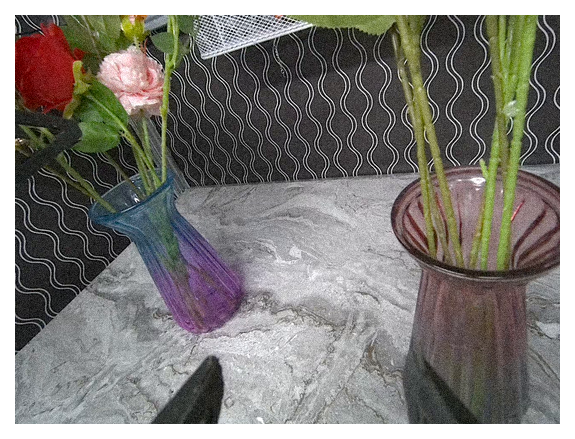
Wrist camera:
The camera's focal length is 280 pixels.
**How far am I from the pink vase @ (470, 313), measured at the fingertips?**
130 millimetres.

